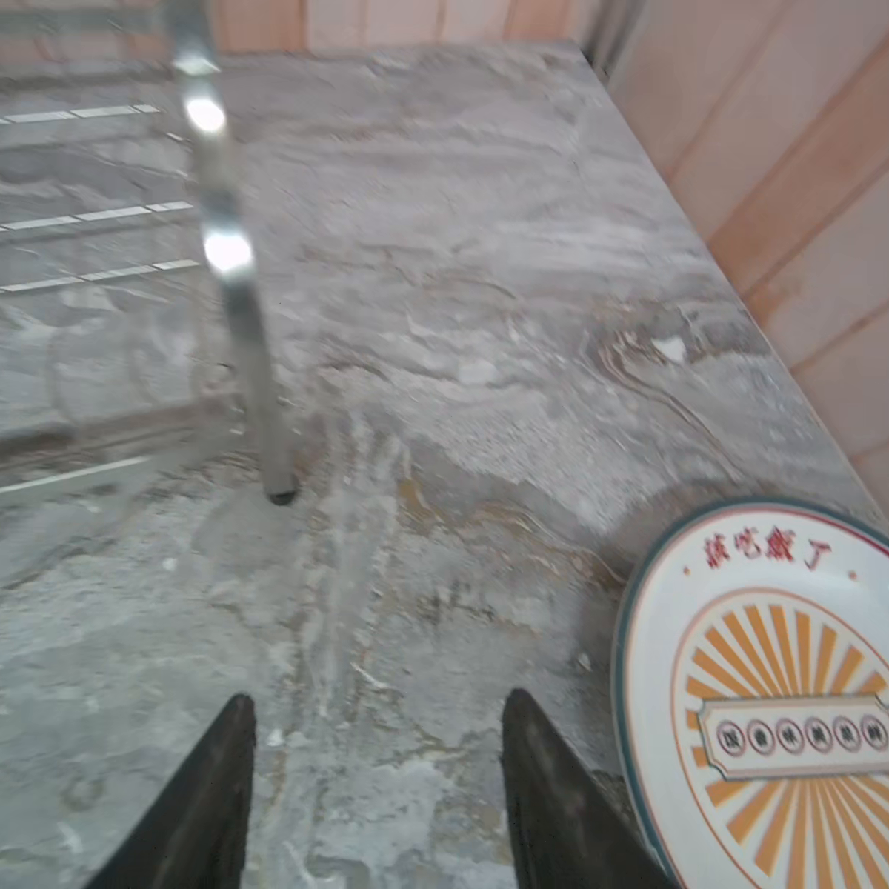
how much sideways and how much vertical for the gripper to target the plate located at (x=839, y=748)
Measure in centimetres.

I'd say 20.4 centimetres right and 12.8 centimetres down.

How much does the wrist need to advance for the fingertips to be even with the plate located at (x=839, y=748)? Measure in centimetres.

The plate located at (x=839, y=748) is 8.1 centimetres ahead.

